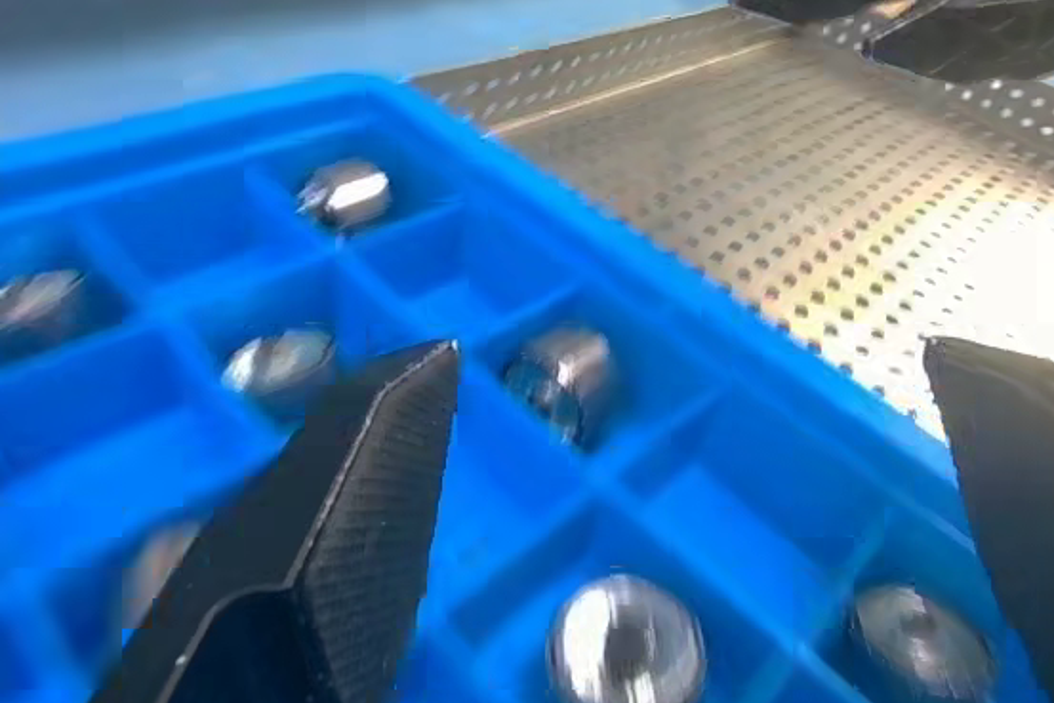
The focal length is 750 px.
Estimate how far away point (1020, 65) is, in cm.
20.8
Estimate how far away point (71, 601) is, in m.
0.141
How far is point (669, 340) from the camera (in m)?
0.214
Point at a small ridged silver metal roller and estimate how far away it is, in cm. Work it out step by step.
Position in the image: (624, 644)
Endpoints: (547, 658), (704, 658)
Apparent size = 704 - 547 = 157 px
True size ≈ 3.3 cm
Depth = focal length × true size / apparent size = 750 × 3.3 / 157 = 15.8 cm
